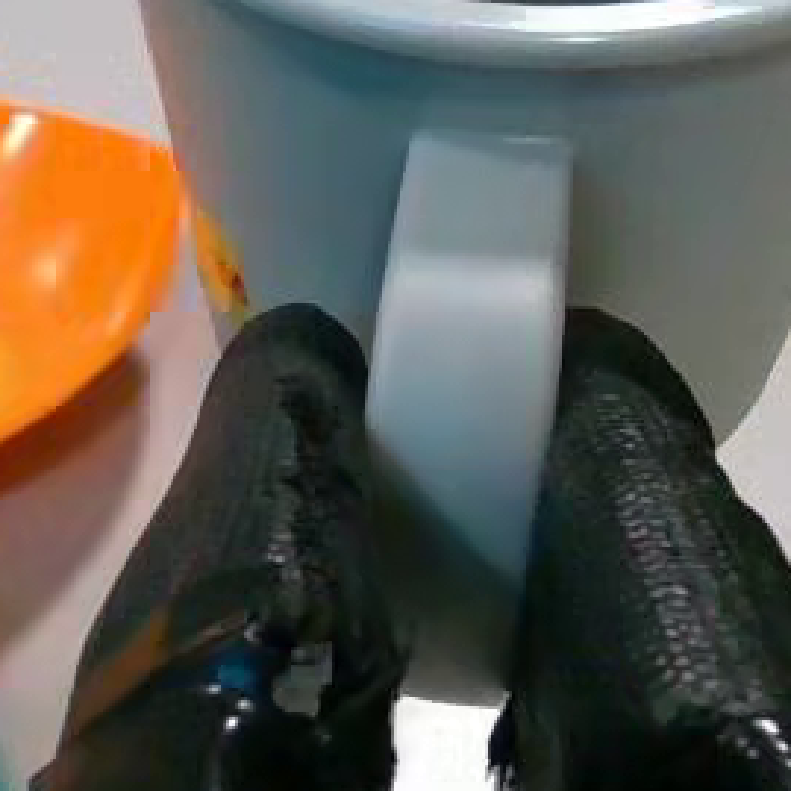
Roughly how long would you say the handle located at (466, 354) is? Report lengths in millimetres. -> Tip to tip, the handle located at (466, 354) measures about 38 millimetres.
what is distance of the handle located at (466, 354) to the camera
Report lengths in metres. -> The handle located at (466, 354) lies at roughly 0.074 metres from the camera.
